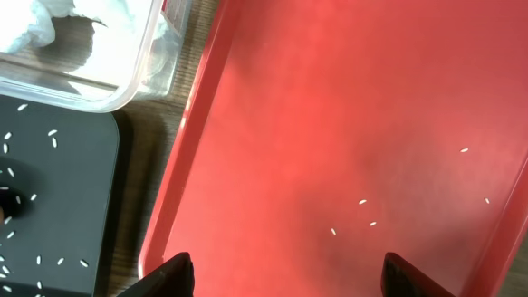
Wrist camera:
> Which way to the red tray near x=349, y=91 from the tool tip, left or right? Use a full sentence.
The side of the gripper that the red tray is on is the right.
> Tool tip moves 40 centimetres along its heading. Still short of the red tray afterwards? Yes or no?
no
